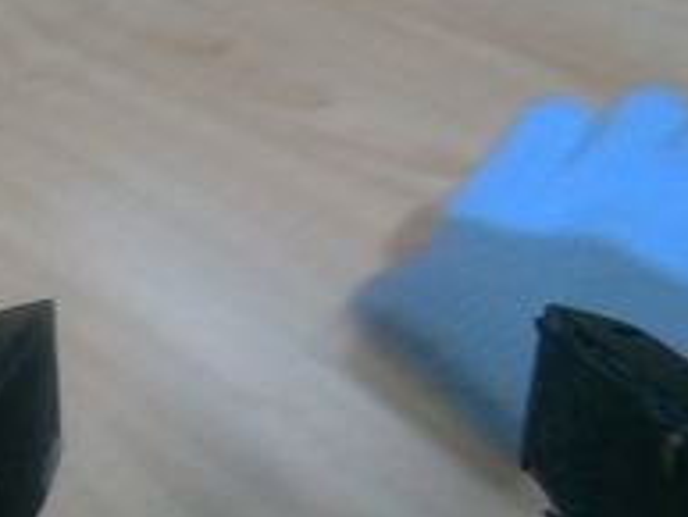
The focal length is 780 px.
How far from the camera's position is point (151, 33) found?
0.262 m

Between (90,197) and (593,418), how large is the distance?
0.543 ft

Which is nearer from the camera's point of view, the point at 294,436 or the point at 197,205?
the point at 294,436

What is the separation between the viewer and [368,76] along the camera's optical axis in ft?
0.828

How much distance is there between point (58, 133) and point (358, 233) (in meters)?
0.098

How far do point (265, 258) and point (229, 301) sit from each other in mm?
16

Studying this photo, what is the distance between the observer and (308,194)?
22.1 centimetres

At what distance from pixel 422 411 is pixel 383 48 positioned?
0.130 meters

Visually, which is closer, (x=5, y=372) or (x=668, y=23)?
(x=5, y=372)

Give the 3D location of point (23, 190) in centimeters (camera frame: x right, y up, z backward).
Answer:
(-9.4, 2.0, -21.7)

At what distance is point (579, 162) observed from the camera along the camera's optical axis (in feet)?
0.727

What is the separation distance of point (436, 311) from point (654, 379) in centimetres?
9.4

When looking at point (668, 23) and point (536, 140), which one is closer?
point (536, 140)

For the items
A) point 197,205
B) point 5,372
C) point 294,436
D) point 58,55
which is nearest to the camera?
point 5,372

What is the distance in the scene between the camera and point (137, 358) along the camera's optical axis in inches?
7.33

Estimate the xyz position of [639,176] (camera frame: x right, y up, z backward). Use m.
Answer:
(0.075, 0.020, -0.216)

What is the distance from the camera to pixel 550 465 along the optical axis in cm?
9.8

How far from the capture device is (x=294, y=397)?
182 mm

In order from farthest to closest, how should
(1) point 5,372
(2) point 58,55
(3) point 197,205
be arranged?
1. (2) point 58,55
2. (3) point 197,205
3. (1) point 5,372

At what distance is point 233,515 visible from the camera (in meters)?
0.164

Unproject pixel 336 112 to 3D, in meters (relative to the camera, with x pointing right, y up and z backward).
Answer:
(-0.003, 0.044, -0.242)

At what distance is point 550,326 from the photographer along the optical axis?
0.099 metres
